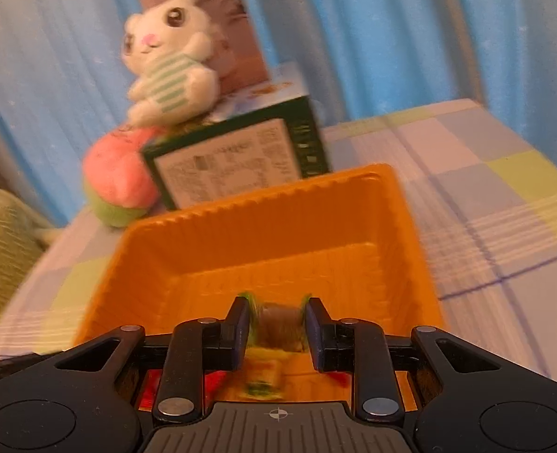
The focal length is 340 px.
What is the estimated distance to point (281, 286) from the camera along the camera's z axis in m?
0.313

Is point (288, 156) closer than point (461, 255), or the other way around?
point (461, 255)

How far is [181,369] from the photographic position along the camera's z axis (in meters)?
0.070

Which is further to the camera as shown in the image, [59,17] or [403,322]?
[59,17]

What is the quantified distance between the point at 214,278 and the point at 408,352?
281mm

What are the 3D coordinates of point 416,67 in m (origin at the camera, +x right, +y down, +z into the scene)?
(0.267, -0.305, 0.588)

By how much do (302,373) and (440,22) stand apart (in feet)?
1.870

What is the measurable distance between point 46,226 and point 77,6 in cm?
91.2

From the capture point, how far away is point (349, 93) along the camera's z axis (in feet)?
2.095

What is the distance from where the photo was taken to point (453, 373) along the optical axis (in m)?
0.064

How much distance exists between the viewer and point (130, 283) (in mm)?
314

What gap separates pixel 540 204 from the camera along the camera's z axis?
279mm

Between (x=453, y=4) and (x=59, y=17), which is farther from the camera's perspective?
(x=59, y=17)

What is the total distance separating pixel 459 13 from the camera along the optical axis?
0.426 m

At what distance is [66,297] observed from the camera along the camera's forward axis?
1.350ft

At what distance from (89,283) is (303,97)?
0.361 metres

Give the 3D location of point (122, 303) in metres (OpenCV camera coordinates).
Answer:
(-0.144, 0.071, 0.296)

